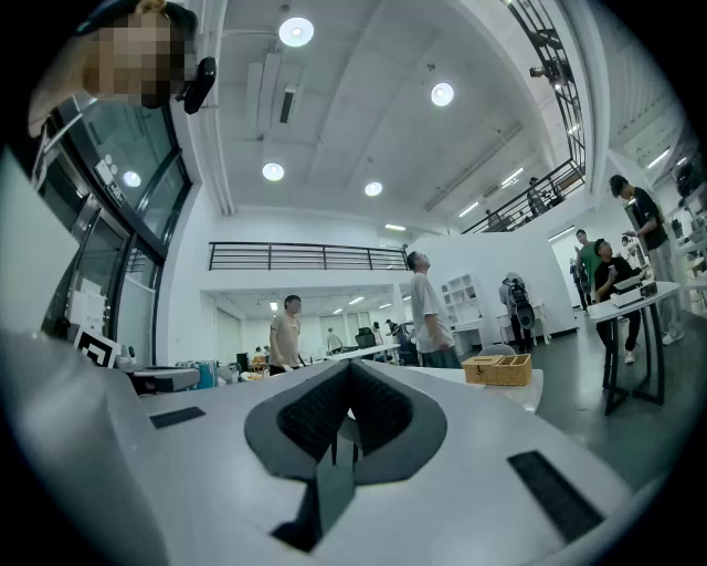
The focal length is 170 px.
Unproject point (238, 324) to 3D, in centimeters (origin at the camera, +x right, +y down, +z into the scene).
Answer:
(-562.0, 218.1, 703.7)

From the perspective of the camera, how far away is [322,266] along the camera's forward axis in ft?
15.776

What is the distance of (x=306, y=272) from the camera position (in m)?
4.328

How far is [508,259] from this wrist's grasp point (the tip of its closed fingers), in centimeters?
449.1

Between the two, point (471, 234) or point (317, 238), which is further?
point (317, 238)

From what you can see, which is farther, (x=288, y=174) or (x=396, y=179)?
(x=396, y=179)

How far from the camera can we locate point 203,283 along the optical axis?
3.179 m

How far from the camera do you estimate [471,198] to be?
665.4cm

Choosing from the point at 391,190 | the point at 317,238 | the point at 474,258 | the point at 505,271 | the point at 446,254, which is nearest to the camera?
the point at 505,271

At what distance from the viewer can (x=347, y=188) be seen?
5.915 meters

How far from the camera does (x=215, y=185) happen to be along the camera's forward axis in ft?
11.446

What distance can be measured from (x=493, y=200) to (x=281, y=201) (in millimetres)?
9325

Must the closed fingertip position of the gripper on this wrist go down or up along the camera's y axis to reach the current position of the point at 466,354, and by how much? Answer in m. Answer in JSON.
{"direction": "down", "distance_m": 1.735}

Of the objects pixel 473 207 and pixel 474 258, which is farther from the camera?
pixel 473 207

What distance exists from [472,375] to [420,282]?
1033 millimetres

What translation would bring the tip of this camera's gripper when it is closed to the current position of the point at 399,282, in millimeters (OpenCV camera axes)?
(1527, 37, 5304)

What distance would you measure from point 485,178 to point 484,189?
0.743m

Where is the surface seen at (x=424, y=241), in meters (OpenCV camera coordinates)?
(2.329, -1.249, 5.136)

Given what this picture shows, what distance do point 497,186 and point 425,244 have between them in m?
5.197

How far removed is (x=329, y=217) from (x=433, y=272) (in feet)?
12.719

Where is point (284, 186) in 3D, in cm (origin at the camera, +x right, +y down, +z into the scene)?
(-239.0, -323.9, 509.8)

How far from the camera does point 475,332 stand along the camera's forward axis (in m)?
3.644

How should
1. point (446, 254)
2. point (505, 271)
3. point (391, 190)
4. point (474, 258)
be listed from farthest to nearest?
1. point (391, 190)
2. point (446, 254)
3. point (474, 258)
4. point (505, 271)

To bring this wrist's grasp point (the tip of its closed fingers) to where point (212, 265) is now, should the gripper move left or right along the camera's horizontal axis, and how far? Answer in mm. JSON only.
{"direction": "left", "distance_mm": 3675}

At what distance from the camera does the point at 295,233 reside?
4878 mm

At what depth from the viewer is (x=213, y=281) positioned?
3.297 meters

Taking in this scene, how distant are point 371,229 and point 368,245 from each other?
854 mm
